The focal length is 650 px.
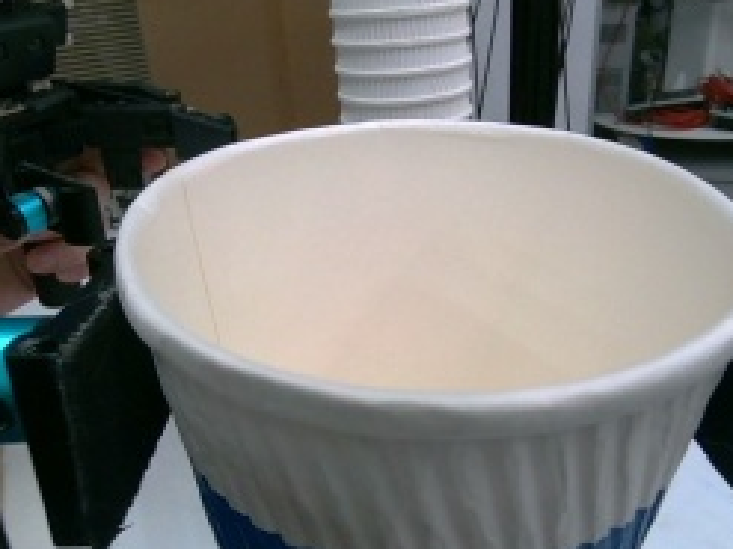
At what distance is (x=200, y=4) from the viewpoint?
1791 millimetres

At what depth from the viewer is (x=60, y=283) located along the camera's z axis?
324 mm

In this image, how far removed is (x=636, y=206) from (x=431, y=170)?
0.03 m

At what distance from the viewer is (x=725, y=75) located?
2.80 m

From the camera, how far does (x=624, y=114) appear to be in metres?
2.85

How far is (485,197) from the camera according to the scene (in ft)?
0.34

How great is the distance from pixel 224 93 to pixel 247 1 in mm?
260

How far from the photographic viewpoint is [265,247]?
0.10m

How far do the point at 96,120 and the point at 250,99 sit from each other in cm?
168.3

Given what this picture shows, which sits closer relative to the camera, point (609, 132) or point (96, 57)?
point (96, 57)

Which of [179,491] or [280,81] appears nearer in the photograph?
[179,491]

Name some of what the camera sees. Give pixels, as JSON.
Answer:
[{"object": "ribbed wall", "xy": [431, 375]}]

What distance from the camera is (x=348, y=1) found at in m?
0.35

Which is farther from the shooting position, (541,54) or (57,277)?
(541,54)

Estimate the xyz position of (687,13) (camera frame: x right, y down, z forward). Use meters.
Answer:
(1.392, -1.134, 2.839)

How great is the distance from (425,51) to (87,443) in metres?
0.31

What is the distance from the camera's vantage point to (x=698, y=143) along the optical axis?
115.08 inches

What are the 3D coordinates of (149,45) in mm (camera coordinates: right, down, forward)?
(-599, -631, 1798)
